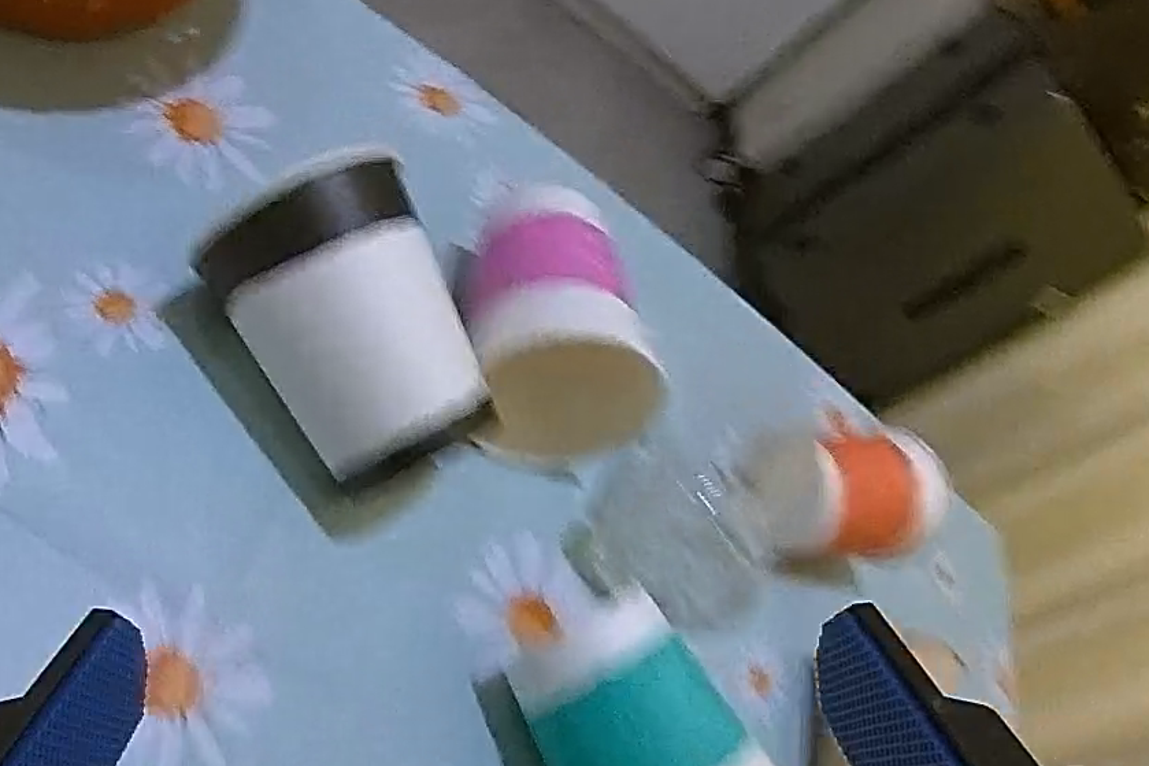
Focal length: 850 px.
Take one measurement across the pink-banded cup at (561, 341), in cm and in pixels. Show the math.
Real span ~ 10.4 cm
Opposite edges: (520, 195), (594, 455)
Span in the image = sqrt((594 - 520)**2 + (455 - 195)**2) = 270 px
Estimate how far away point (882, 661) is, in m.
0.09
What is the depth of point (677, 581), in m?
0.29
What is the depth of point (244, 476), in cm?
25.7
